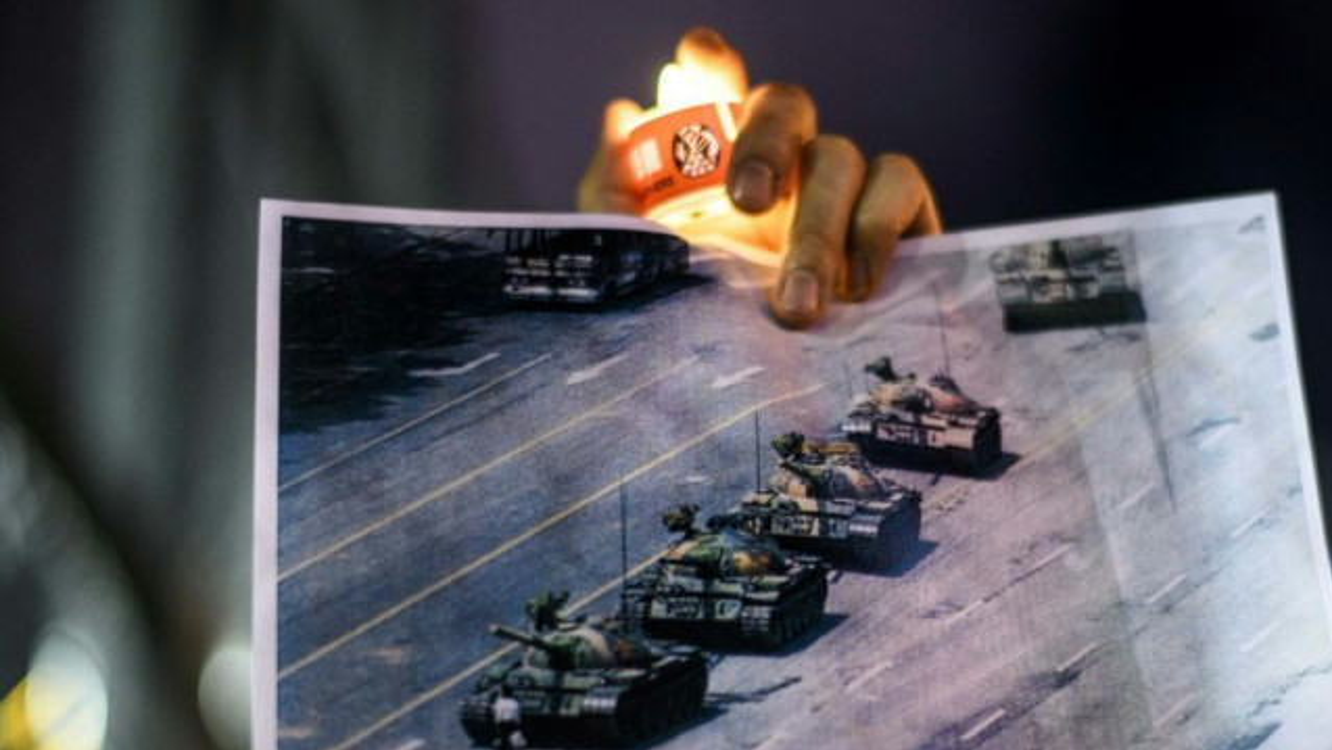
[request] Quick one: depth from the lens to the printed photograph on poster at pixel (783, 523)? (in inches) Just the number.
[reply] 25.3
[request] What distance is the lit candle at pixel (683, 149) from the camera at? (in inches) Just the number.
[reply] 27.1
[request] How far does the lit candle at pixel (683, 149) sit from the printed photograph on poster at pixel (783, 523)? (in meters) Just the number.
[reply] 0.123
